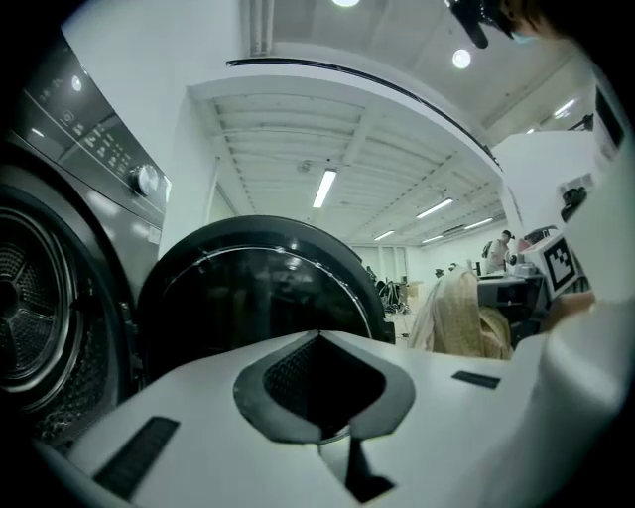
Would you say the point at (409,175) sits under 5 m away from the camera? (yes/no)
Yes.
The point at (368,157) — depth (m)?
The depth is 2.260 m.
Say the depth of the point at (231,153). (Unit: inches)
Somewhere near 78.0 in.
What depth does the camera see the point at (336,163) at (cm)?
I'd say 242.9 cm.
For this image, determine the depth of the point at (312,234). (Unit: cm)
Its depth is about 22.3 cm.
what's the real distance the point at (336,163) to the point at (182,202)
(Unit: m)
Estimated: 2.439 m.
